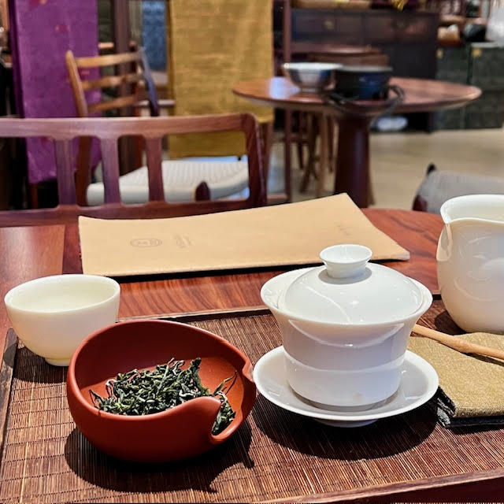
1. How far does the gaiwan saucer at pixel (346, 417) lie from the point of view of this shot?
617 millimeters
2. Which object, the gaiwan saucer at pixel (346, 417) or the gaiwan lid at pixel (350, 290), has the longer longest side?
The gaiwan saucer
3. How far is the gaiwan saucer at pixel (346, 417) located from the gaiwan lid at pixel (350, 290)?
74 millimeters
